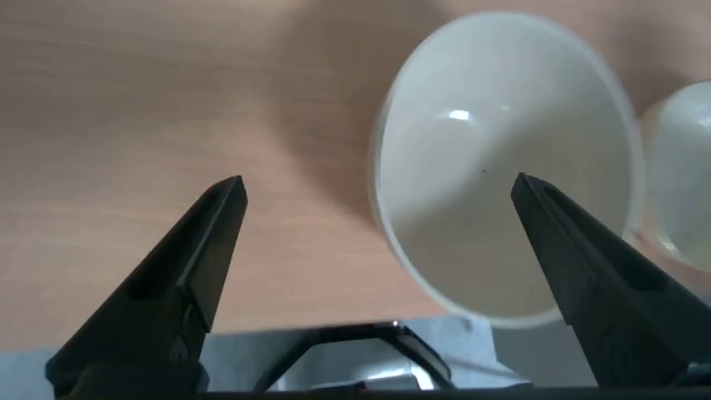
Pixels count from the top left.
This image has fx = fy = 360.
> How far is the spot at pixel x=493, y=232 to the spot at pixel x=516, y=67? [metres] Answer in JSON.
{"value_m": 0.094}
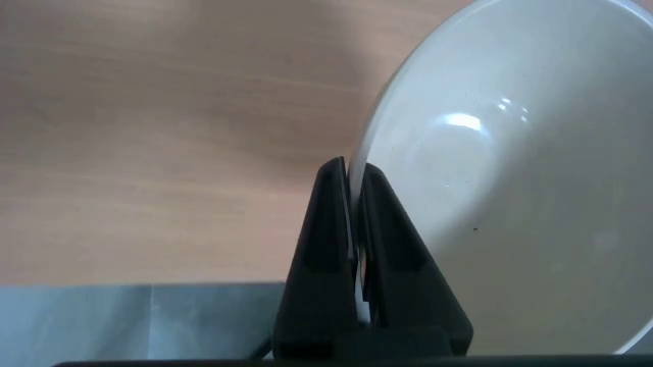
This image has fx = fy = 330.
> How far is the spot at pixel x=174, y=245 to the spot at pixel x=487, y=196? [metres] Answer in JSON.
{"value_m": 0.198}
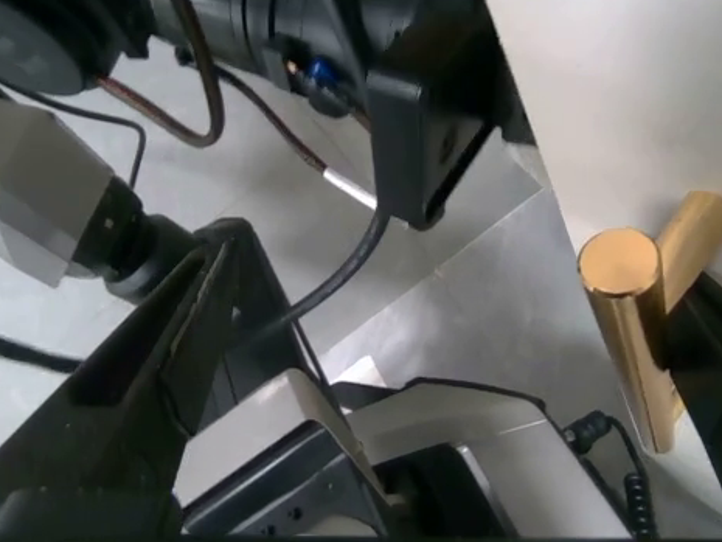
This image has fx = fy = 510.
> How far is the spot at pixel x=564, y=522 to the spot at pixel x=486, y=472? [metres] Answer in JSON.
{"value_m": 0.092}
